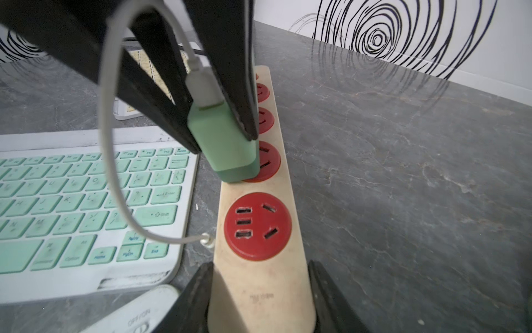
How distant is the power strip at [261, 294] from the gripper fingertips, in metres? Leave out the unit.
0.015

